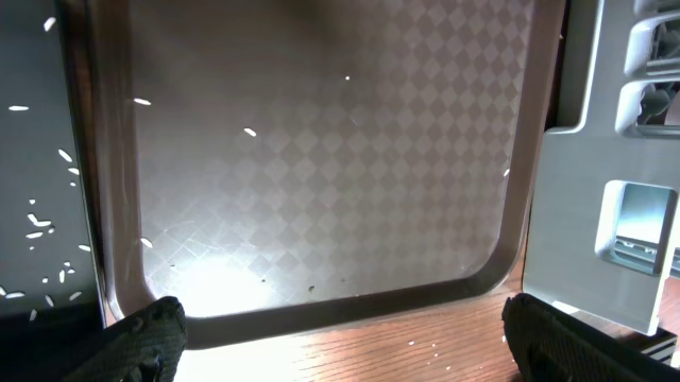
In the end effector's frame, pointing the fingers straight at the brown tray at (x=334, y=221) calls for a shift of 0.5 cm left and 4.7 cm down.
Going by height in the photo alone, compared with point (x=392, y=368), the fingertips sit higher.
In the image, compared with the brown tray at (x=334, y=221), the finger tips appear lower.
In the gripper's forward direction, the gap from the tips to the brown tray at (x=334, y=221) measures 12.8 cm.
